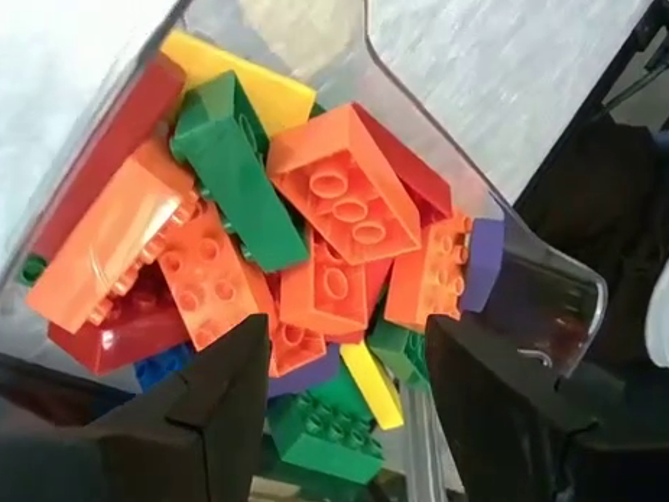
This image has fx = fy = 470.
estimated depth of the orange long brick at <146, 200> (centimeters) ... 13.7
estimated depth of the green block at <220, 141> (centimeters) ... 14.3
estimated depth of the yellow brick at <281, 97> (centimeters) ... 17.3
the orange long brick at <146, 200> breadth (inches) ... 0.9
